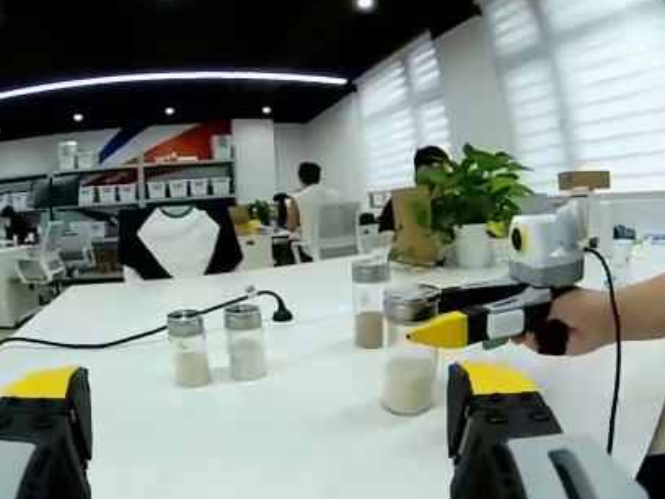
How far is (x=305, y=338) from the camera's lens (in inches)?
20.89

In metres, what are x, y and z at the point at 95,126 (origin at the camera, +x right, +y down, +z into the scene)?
(-3.613, -1.875, 4.110)

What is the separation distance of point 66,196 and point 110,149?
6.306ft

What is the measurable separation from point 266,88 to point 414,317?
16.415 feet

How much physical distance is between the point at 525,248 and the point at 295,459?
26.6cm

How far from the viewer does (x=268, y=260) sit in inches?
114.55

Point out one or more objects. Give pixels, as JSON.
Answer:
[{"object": "thin black cable", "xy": [618, 364]}]

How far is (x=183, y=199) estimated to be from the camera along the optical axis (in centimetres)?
457.8

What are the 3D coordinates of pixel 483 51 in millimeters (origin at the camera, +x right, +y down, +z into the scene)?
(1353, -1596, 2346)

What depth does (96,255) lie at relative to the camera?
11.995 ft

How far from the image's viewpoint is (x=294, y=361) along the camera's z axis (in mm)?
447

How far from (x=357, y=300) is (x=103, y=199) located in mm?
4914

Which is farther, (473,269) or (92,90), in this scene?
(92,90)

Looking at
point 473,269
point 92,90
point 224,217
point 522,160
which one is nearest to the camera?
point 473,269

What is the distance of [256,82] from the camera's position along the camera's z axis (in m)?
4.356

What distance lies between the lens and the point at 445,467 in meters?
0.220

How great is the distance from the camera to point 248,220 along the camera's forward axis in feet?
9.744

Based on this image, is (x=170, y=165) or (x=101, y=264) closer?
(x=101, y=264)
